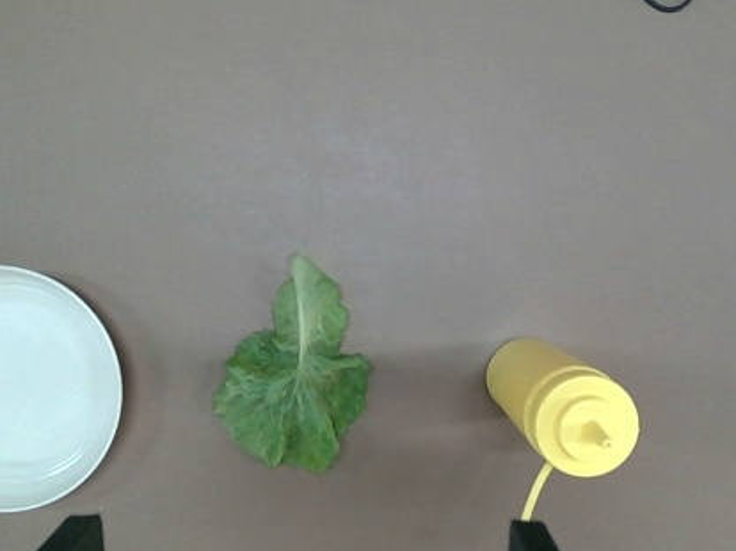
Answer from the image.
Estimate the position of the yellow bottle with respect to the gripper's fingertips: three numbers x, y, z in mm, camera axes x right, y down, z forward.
(134, 13, 231)
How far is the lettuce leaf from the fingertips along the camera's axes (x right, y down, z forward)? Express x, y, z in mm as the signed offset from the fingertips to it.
(-45, 31, 387)
